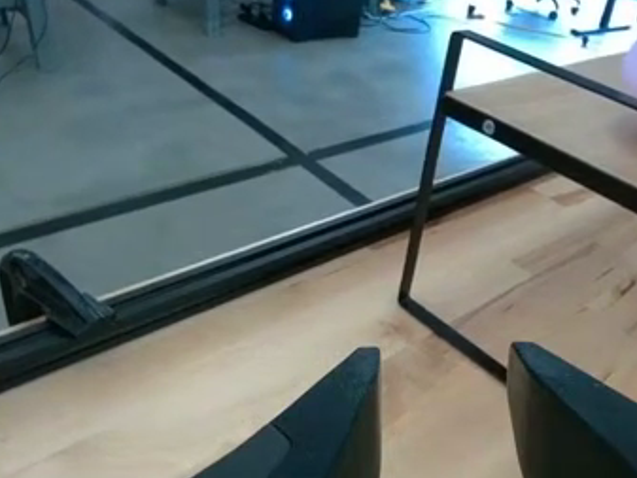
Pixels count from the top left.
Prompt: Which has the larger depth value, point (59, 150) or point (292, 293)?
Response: Comparing point (292, 293) and point (59, 150), the more distant object is point (59, 150).

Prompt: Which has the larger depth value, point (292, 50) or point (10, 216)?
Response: Comparing point (10, 216) and point (292, 50), the more distant object is point (292, 50).

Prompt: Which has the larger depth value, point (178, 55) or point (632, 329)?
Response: Comparing point (632, 329) and point (178, 55), the more distant object is point (178, 55).

